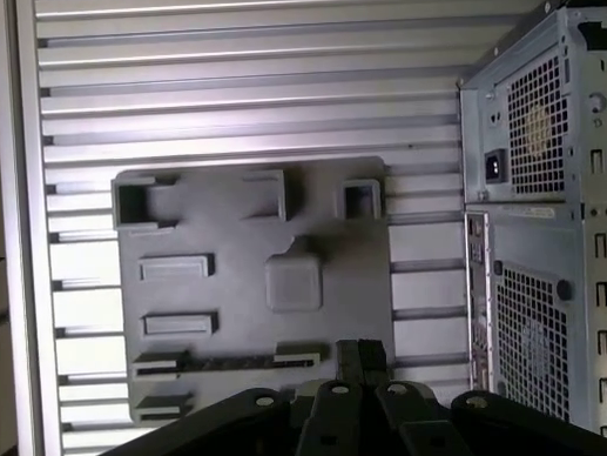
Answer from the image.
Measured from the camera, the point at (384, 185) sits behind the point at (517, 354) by nine centimetres.
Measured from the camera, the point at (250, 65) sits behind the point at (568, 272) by fifteen centimetres.
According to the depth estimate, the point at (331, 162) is thirty-seven centimetres from the camera.
